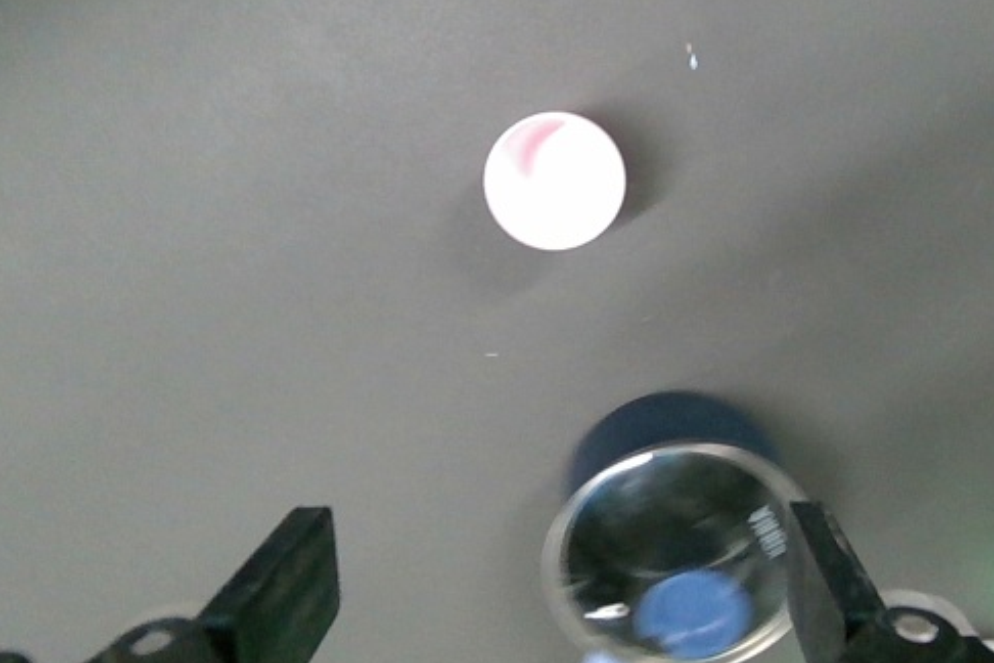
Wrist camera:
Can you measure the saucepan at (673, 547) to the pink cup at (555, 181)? 25.9 centimeters
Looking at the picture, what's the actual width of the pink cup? 8.3 centimeters
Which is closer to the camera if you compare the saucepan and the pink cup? the pink cup
